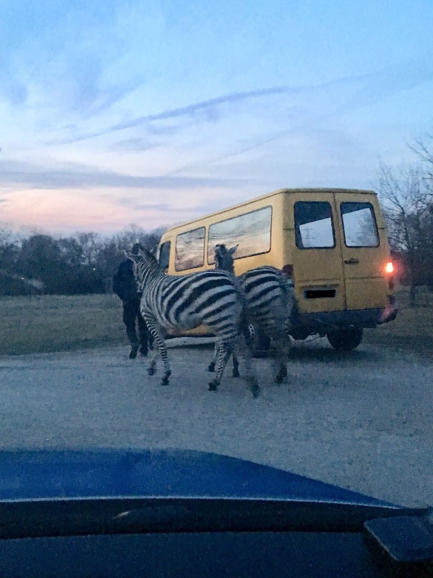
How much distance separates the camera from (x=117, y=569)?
1477mm

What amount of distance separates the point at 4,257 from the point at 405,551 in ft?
175

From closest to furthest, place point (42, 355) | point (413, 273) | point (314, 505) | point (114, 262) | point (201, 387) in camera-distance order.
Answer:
point (314, 505) < point (201, 387) < point (42, 355) < point (413, 273) < point (114, 262)

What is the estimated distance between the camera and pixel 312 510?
1.86m

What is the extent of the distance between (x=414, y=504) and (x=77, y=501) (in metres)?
2.75

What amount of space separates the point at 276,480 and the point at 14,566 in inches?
46.5

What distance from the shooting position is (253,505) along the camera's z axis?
1.88 m

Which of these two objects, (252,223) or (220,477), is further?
(252,223)

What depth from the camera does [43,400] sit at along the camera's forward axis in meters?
7.51

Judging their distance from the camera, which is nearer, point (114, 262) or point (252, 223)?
point (252, 223)

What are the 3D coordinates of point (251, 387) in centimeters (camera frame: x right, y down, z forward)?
(44, 125, 767)

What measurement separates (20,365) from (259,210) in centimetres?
500

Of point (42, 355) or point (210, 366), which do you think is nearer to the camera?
point (210, 366)

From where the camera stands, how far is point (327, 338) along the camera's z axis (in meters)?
12.4

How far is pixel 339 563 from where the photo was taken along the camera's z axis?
1552 mm

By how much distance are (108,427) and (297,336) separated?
198 inches

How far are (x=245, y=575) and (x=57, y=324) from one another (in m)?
20.5

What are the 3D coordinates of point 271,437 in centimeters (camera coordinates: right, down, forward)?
(50, 136, 558)

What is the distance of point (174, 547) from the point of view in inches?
63.0

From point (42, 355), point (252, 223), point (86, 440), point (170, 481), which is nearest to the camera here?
point (170, 481)

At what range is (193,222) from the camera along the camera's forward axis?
1276cm

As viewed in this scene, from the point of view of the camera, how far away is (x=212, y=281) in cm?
800

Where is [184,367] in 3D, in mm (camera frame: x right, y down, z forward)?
(-544, 1350, 10508)
